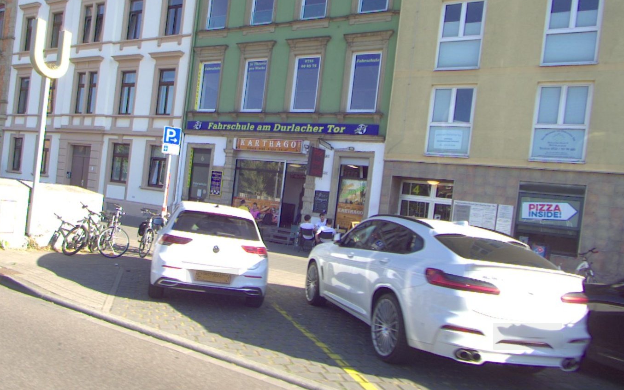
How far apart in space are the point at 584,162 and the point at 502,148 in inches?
82.9

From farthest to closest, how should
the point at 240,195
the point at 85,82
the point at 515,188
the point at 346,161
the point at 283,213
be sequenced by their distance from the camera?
the point at 85,82, the point at 240,195, the point at 283,213, the point at 346,161, the point at 515,188

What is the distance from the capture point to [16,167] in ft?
85.0

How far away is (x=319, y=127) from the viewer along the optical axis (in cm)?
1713

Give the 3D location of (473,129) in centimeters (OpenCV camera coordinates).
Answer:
(500, -197, 1494)

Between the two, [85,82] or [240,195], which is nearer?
[240,195]

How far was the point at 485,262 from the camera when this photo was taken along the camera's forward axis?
4556 mm

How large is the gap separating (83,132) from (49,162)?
3.41 meters

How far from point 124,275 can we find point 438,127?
441 inches

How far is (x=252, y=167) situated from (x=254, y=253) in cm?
1567

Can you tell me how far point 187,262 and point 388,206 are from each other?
10.6 m

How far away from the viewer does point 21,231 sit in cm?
859

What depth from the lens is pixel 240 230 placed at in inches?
259

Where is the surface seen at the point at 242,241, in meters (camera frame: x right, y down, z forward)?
(-0.99, 0.64, 6.33)

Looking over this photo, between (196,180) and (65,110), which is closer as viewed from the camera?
(196,180)

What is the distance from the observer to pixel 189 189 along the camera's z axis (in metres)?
20.0

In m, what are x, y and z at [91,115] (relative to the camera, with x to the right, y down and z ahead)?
(-11.26, -3.93, 22.31)

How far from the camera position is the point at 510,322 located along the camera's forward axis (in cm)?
441

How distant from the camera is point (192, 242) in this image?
6.05m

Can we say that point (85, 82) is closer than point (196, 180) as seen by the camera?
No

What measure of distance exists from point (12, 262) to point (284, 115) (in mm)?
11980

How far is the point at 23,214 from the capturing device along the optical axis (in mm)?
8635

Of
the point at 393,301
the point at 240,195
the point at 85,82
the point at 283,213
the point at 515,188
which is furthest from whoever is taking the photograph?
the point at 85,82
